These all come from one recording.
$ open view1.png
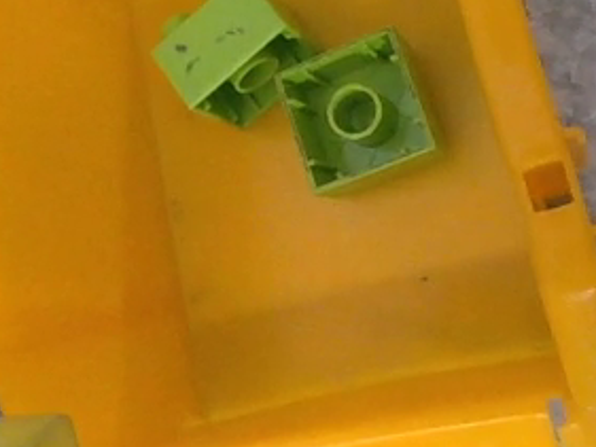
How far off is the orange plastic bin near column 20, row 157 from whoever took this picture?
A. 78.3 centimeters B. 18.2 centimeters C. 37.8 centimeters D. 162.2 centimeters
B.
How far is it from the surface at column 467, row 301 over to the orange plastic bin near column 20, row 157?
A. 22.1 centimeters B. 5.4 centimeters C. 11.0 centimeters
C.
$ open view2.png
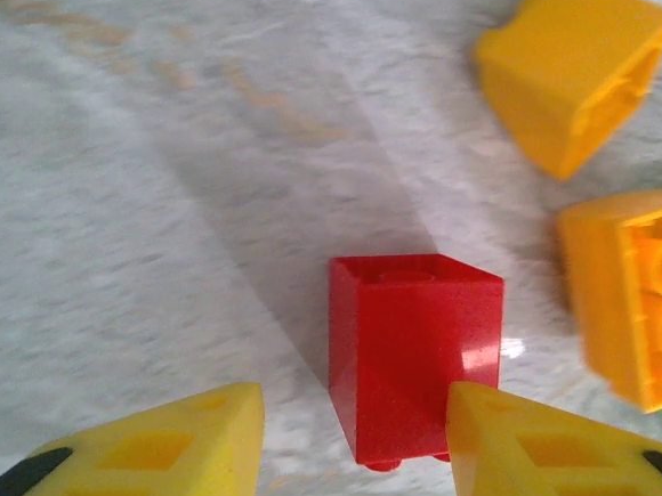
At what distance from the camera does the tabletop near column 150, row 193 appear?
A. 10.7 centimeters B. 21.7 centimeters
A.
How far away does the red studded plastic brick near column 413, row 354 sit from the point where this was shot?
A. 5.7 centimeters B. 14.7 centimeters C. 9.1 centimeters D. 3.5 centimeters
C.
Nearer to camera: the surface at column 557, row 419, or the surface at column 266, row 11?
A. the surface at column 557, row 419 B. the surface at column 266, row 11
A.
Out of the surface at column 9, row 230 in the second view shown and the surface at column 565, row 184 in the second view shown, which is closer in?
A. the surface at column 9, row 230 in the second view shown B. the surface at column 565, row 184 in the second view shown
A.
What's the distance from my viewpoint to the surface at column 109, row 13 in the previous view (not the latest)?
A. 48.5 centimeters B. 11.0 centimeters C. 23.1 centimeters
C.
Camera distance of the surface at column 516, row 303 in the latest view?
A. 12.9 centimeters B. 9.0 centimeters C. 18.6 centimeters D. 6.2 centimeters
A.
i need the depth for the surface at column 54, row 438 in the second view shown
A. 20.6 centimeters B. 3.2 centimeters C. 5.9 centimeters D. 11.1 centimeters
D.
